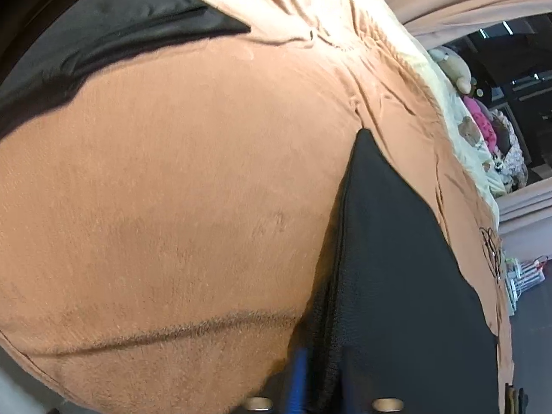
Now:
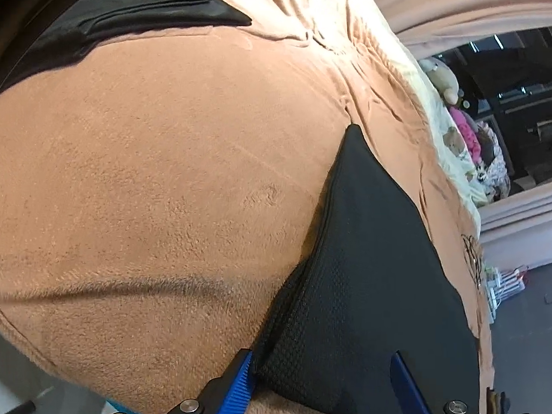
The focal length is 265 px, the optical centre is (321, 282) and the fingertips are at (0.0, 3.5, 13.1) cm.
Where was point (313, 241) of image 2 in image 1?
[330, 262]
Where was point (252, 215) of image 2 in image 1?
[261, 247]
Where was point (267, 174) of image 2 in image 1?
[275, 199]
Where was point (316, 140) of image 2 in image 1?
[325, 151]
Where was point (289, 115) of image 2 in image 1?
[296, 128]
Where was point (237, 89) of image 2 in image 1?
[240, 107]
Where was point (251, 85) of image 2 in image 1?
[254, 101]
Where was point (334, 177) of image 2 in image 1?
[346, 190]
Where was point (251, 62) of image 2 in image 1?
[253, 74]
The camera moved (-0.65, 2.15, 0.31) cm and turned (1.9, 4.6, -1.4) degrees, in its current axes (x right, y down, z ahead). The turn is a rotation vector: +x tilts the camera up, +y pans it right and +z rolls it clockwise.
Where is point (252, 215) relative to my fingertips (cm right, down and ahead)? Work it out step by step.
Match in image 1: (261, 247)
Lens distortion: small
With the camera's turn undone = (261, 247) rotated by (-1.9, -4.6, 1.4) degrees = (239, 254)
Disparity in y = 254 - 215 = 39 px
Pixels from centre = 254 - 282 = -28 px
Depth = (focal length * move down - pixels from centre * move ahead) / disparity = (265 * 2.15 - (-28) * 0.31) / 39 = (569.75 - (-8.68)) / 39 = 578.43 / 39 = 14.8 cm
Right of the camera: about -4.1 cm
Down from the camera: about -3.9 cm
From the fingertips = (right, down, depth) - fingertips = (-4.1, -3.9, 14.8) - (0.0, 3.5, 13.1) = (-4.1, -7.4, 1.7) cm
If I closed now, would that point be between the fingertips? no
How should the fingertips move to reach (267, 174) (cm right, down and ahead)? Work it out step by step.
Match in image 1: (275, 199)
Lens distortion: too large to triangulate
Depth: about 15.9 cm
Right of the camera: about -3.5 cm
Down from the camera: about -7.0 cm
From the fingertips = (right, down, depth) - fingertips = (-3.5, -7.0, 15.9) - (0.0, 3.5, 13.1) = (-3.5, -10.5, 2.8) cm
If I closed now, would that point be between the fingertips? no
